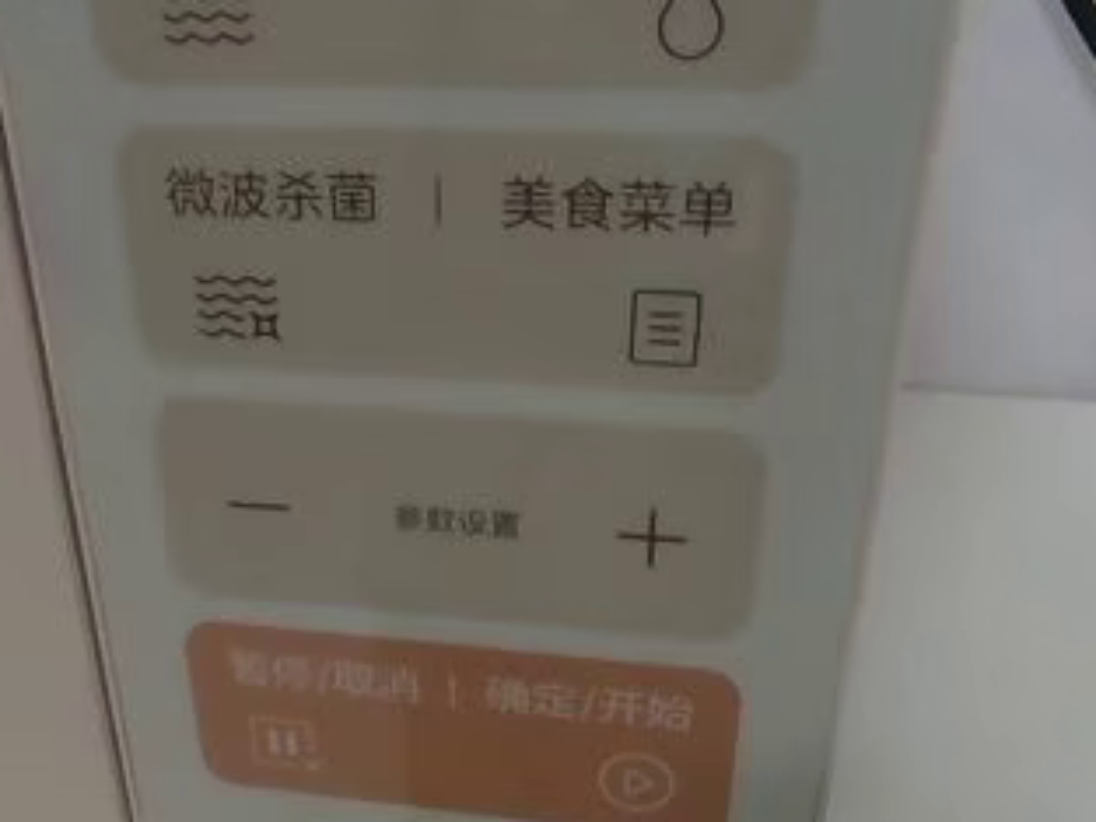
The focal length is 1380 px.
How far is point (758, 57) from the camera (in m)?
0.106
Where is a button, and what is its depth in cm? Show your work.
Position in the image: (495, 519)
Opposite edges: (165, 499), (756, 537)
Size in pixels = sqrt((756 - 165)^2 + (537 - 499)^2) = 592 px
True size ≈ 5.8 cm
Distance = focal length * true size / size in pixels = 1380 * 5.8 / 592 = 13.5 cm
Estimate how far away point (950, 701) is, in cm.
29.2
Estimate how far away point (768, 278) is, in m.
0.115
